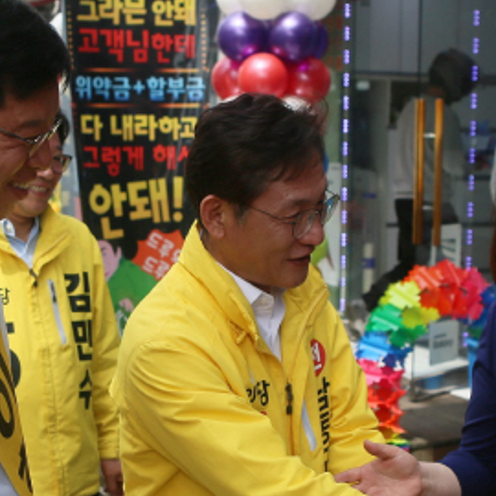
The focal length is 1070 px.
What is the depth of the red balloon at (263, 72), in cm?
627.0
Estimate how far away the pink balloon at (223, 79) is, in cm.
655.5
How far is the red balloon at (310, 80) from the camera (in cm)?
667.0
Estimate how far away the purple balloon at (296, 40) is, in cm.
643.8
